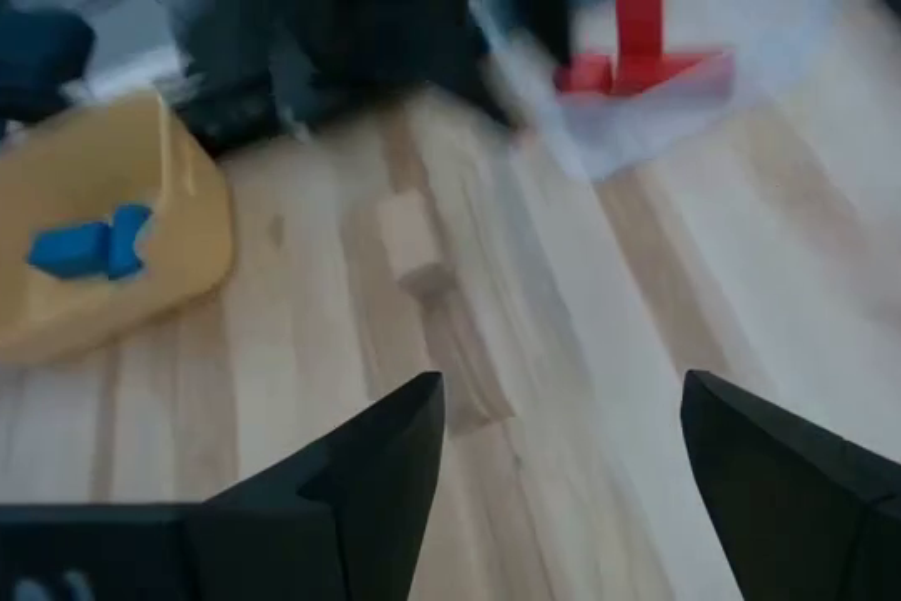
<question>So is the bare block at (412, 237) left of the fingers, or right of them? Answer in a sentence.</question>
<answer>In this image, the bare block at (412, 237) sits on the gripper's left.</answer>
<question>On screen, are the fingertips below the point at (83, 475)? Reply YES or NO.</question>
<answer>NO.</answer>
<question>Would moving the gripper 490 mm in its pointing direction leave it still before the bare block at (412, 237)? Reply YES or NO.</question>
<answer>NO</answer>
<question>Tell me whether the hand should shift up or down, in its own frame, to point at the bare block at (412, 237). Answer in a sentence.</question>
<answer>In the gripper frame, pointing straight at the bare block at (412, 237) requires the gripper to move down.</answer>
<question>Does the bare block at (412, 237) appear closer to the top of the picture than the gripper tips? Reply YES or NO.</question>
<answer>YES.</answer>
